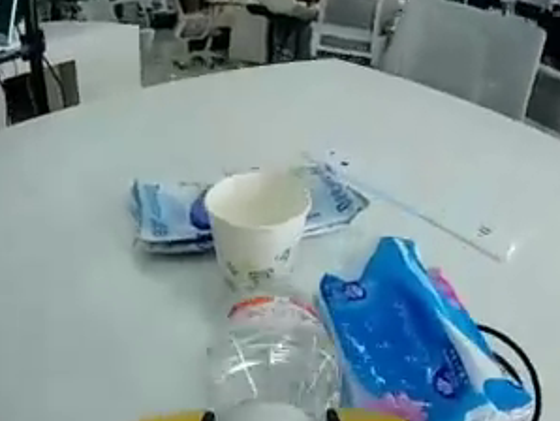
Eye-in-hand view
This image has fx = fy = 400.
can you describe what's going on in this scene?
a gripper is holding a clear plastic bottle over a white table. a pale cup, some blue and light blue soft packs and a clear ruler-like strip are lying around on it. there are office-style chairs in the background.

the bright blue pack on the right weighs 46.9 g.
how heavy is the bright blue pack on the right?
46.9 g

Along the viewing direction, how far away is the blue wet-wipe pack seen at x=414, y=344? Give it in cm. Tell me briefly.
About 20.9 centimetres from the camera.

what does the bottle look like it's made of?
it looks like clear plastic.

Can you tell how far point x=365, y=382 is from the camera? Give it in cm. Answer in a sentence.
The camera is 20.5 centimetres from point x=365, y=382.

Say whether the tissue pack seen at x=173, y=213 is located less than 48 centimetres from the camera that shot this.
Yes

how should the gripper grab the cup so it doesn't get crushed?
gently, with a light squeeze

